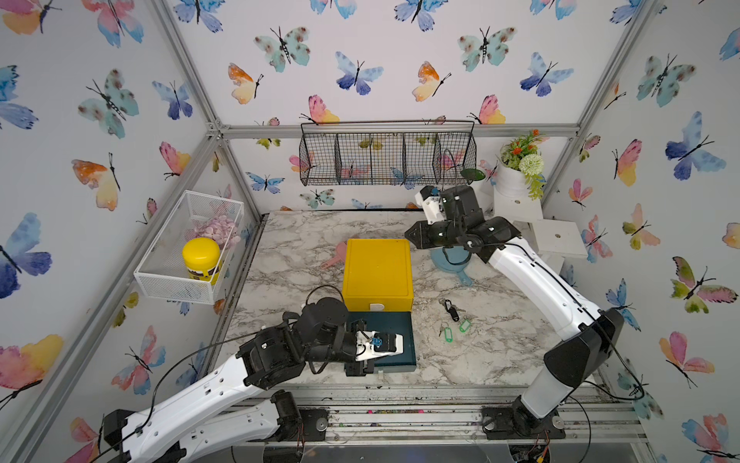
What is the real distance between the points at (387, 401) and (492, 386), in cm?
30.2
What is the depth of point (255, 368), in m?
0.442
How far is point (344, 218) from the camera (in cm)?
123.7
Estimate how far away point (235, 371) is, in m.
0.444
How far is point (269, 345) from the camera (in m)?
0.460
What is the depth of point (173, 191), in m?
0.750
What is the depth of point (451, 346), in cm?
88.9
